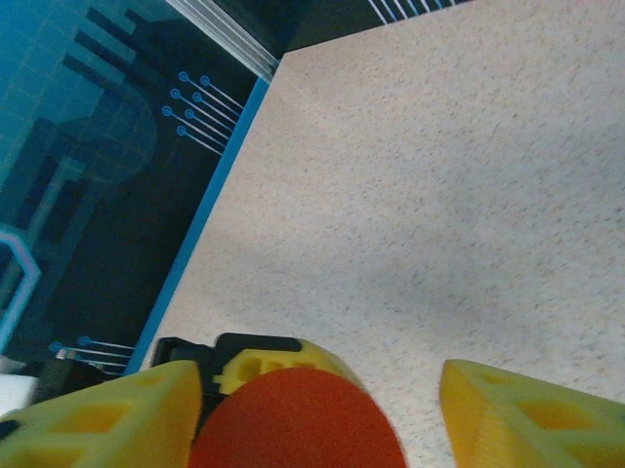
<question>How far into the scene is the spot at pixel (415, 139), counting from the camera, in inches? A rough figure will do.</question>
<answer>18 inches.</answer>
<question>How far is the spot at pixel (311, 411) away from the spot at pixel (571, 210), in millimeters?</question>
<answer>311 millimeters.</answer>
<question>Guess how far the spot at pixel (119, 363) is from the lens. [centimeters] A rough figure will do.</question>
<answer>74 centimeters.</answer>
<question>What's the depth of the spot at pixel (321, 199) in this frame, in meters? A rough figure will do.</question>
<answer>0.52 meters.</answer>
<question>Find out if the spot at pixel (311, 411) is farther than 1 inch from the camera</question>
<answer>Yes.</answer>
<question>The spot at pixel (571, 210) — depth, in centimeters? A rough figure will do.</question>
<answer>31 centimeters.</answer>
